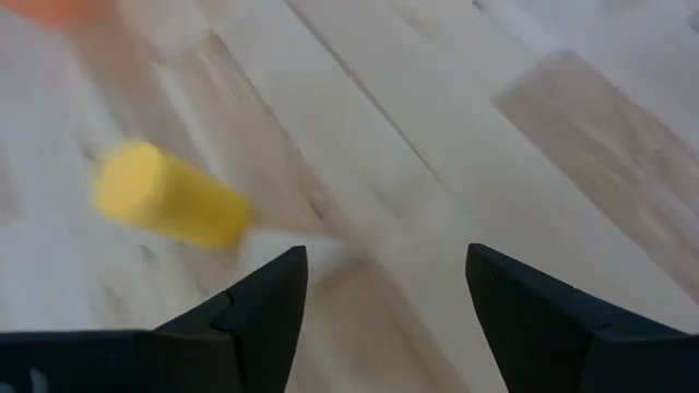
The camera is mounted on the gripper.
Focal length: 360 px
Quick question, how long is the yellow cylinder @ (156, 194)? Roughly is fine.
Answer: Roughly 0.06 meters at its longest.
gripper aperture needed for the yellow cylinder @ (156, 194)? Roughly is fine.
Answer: It measures about 0.03 meters.
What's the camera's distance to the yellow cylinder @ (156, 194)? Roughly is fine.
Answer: Approximately 0.12 meters.
